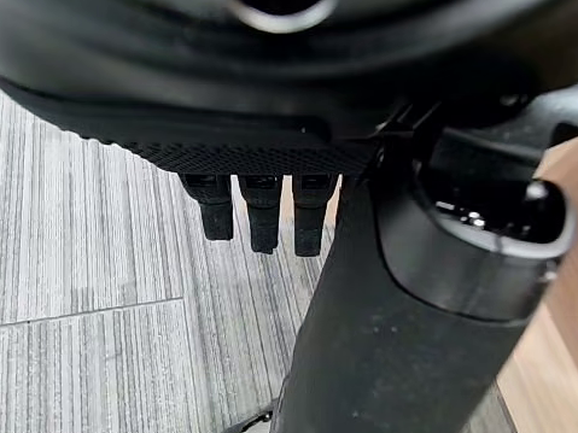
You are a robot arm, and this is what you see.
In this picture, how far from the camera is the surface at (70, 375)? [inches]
approx. 21 in
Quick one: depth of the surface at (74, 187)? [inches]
approx. 27 in
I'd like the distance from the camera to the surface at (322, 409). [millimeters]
approx. 63 mm
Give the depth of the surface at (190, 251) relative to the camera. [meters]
approx. 0.66 m
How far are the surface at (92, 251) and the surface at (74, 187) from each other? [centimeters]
approx. 14 cm
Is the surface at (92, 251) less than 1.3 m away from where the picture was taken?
yes
